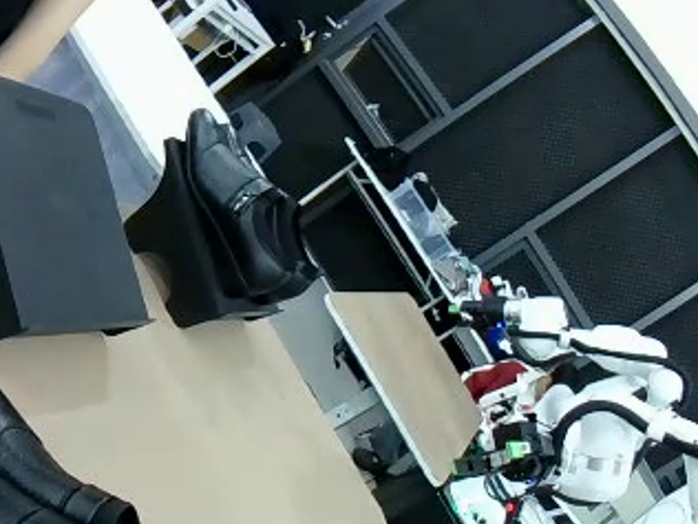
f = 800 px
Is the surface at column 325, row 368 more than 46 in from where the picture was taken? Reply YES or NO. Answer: YES
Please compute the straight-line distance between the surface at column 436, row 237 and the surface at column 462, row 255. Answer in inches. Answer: Best guess: 7.2 in.
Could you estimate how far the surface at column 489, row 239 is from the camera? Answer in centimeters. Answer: 449.8 cm or so.
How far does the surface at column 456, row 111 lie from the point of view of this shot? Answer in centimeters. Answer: Close to 454.1 cm.
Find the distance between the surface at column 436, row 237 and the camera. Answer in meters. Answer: 4.404 m.
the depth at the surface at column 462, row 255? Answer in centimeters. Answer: It's 444.0 cm away.
